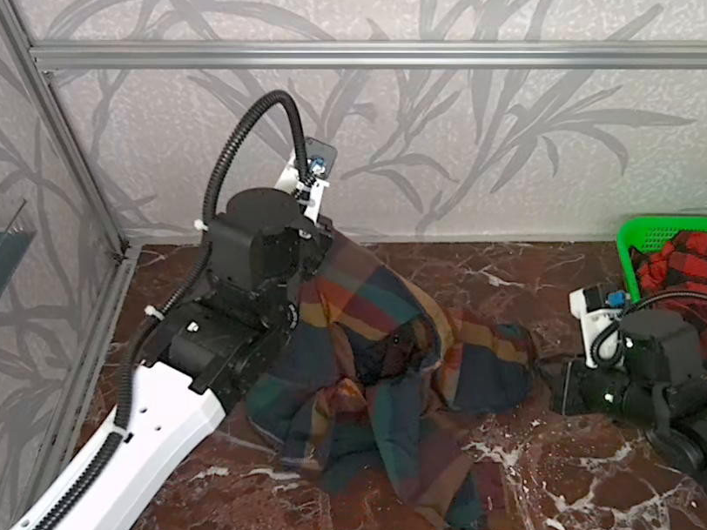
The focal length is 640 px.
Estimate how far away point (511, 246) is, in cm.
124.6
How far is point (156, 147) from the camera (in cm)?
112.1
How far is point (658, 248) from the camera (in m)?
1.181
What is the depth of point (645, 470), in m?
0.952
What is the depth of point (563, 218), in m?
1.262
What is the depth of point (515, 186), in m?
1.206
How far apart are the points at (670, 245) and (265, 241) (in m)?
0.899
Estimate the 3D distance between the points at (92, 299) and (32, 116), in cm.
35.3
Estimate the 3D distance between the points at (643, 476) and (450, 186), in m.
0.601
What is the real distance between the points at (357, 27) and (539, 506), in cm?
75.1
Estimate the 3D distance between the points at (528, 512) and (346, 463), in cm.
27.0
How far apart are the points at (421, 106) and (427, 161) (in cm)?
11.2
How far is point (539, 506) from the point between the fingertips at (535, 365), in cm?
23.7
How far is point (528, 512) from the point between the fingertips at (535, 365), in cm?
24.1
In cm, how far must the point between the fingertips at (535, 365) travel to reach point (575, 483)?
24.6
